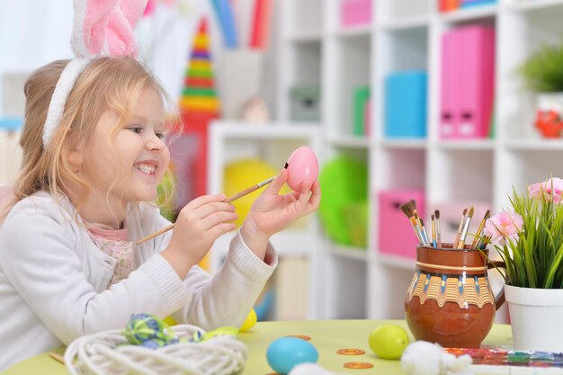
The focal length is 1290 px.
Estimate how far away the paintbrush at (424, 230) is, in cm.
158.6
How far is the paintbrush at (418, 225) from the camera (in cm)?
158.7
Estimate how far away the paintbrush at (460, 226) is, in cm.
156.3
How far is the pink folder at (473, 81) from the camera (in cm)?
322.5
